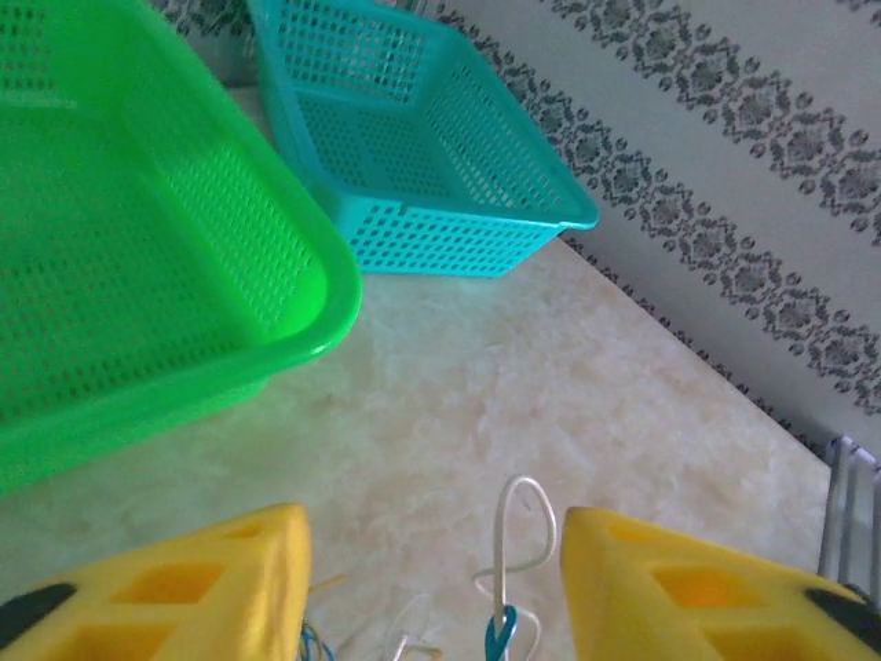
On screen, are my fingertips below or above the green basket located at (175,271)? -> In the camera image, the fingertips are below the green basket located at (175,271).
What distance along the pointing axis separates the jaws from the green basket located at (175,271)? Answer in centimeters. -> Approximately 28.2 cm.
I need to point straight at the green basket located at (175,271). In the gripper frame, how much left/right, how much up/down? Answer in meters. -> Shift 0.179 m to the left and 0.052 m down.
